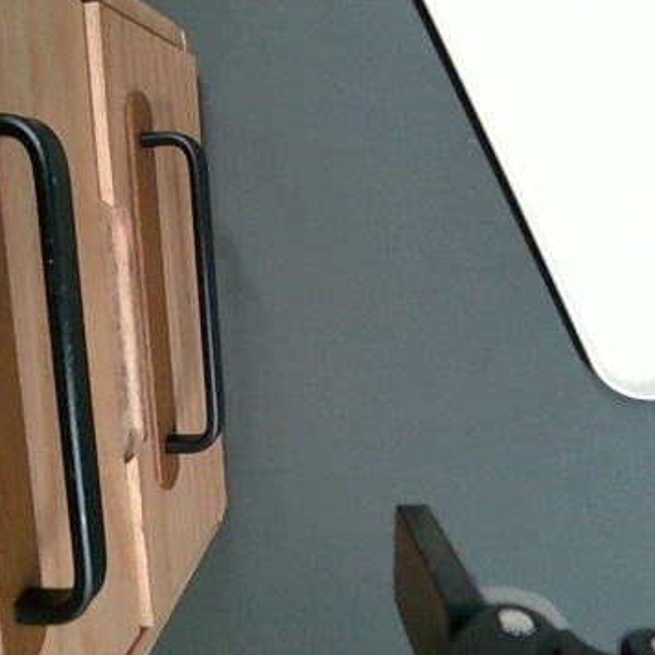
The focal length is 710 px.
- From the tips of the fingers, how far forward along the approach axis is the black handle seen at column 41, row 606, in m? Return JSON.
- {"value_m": 0.07}
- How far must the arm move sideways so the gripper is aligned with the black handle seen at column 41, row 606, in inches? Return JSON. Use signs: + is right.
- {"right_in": -2}
